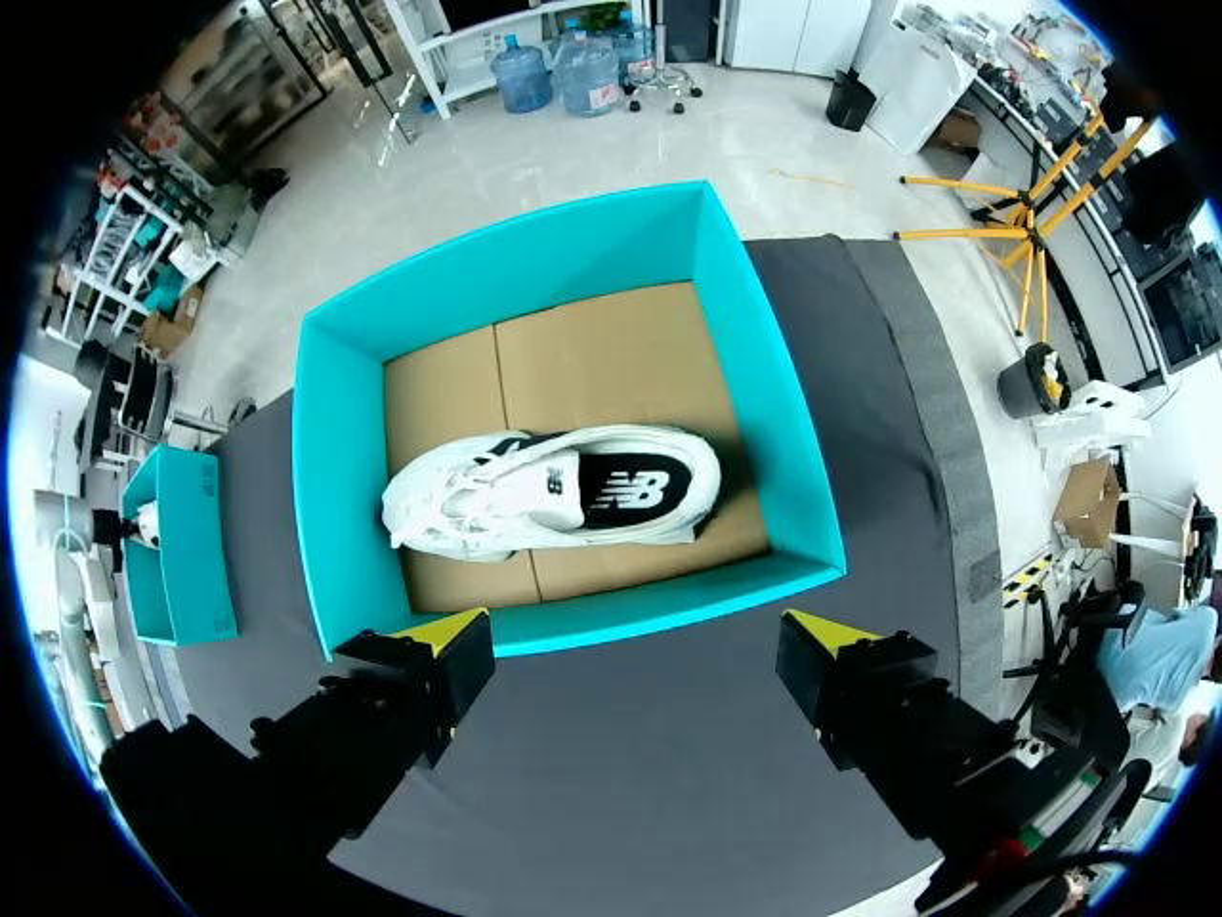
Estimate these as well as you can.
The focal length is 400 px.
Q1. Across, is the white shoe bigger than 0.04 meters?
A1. Yes.

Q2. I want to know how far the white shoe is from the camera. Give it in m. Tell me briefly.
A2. The scene depth at the white shoe is 0.271 meters.

